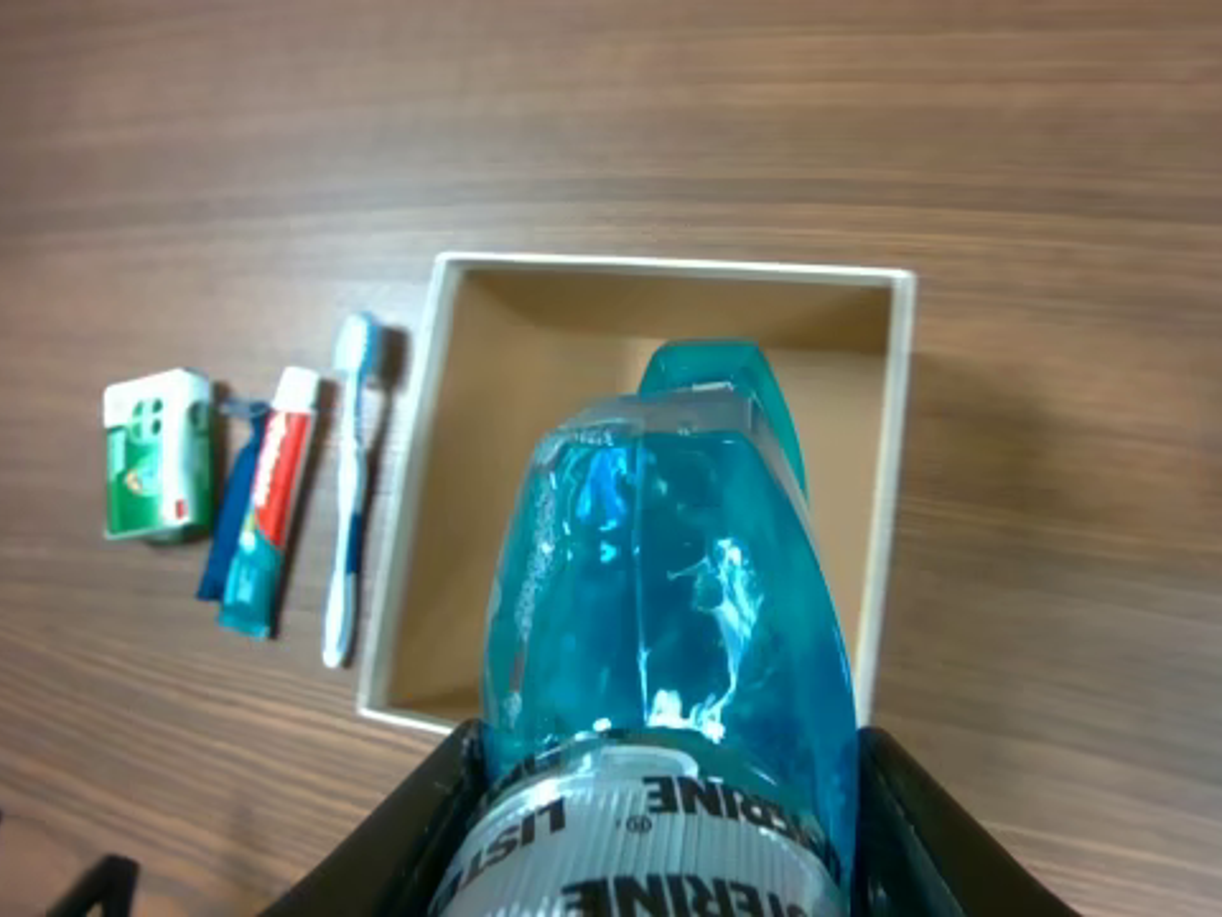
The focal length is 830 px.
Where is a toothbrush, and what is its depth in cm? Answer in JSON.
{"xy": [360, 329], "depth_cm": 43.2}
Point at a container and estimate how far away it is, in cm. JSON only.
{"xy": [540, 329], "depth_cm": 41.3}
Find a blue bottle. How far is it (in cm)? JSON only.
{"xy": [665, 671], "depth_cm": 8.5}
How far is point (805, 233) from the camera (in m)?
0.41
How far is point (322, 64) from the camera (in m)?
0.49
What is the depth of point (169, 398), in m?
0.45
